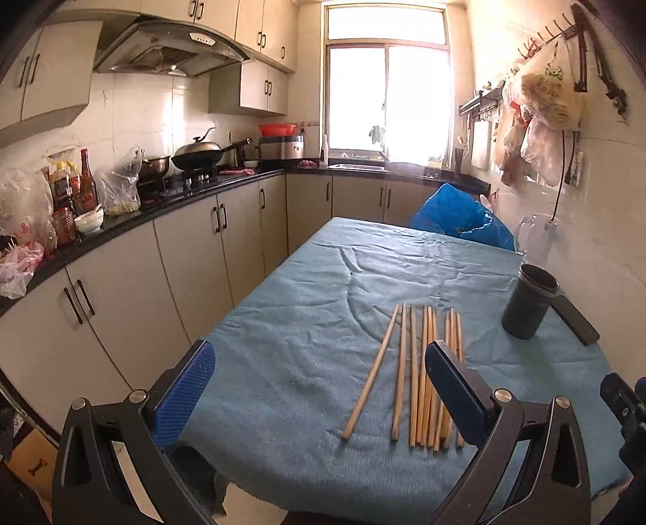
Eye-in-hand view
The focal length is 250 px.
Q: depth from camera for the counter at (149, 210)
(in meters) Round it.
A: 0.73
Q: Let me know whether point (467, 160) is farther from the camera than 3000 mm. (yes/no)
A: no
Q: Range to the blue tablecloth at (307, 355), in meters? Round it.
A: 0.29
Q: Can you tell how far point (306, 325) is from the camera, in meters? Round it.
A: 0.33
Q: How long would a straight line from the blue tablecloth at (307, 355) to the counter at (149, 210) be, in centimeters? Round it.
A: 83
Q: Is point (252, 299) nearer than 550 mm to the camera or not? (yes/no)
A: yes
